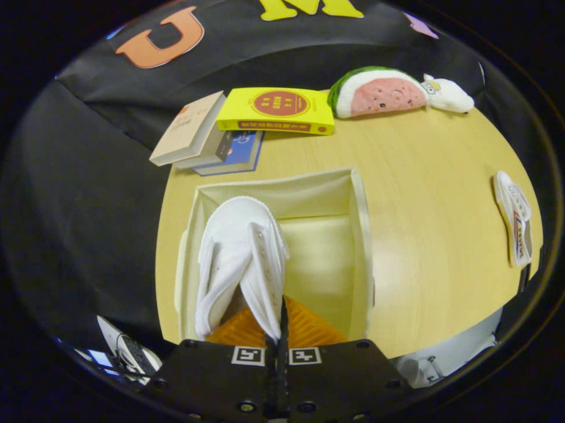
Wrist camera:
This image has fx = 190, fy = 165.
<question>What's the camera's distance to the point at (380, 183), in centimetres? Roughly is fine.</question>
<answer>Approximately 32 cm.</answer>
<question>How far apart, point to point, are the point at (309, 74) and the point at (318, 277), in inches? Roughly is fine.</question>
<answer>Around 28 in.</answer>
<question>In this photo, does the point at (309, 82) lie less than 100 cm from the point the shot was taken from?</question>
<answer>yes</answer>
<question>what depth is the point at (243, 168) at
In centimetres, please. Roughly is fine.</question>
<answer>Its depth is about 41 cm.</answer>
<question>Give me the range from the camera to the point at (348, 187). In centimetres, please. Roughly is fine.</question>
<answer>Approximately 19 cm.</answer>
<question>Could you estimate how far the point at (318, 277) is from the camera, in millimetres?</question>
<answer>About 277 mm.</answer>
